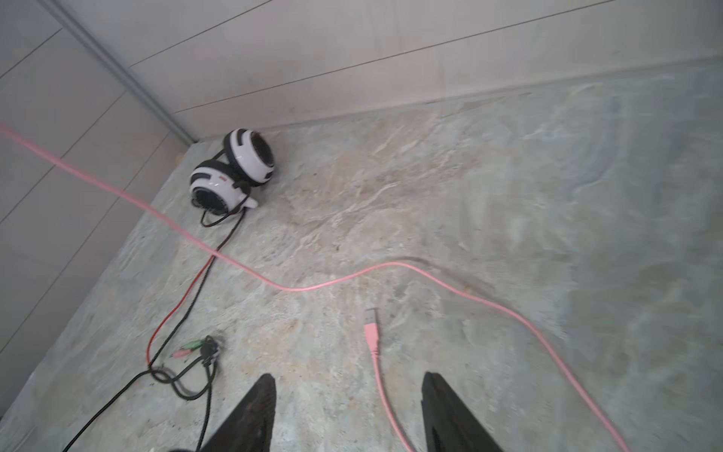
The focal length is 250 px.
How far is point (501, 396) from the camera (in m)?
0.228
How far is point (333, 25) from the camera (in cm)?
42.2
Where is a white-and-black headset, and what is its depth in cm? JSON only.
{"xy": [222, 182], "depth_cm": 43.5}
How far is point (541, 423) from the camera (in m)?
0.210
